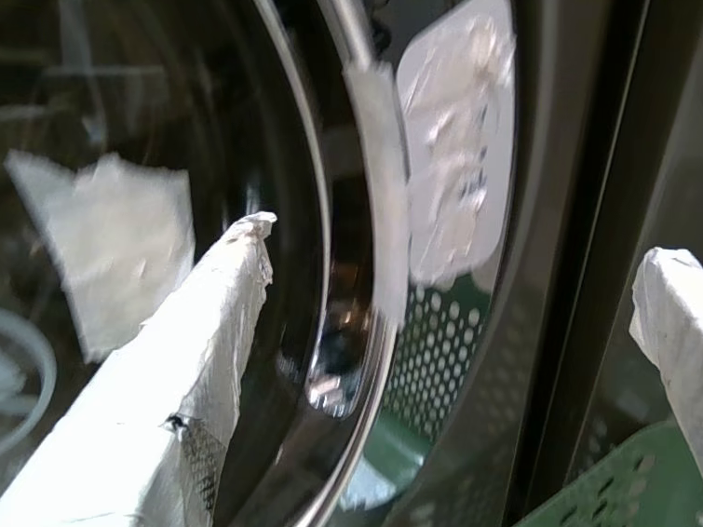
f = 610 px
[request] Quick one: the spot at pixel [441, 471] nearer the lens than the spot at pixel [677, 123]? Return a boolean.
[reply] False
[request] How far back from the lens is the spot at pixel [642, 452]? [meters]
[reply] 0.415 meters.
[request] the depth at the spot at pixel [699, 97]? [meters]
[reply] 0.259 meters.
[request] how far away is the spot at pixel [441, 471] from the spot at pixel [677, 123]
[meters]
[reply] 0.227 meters.
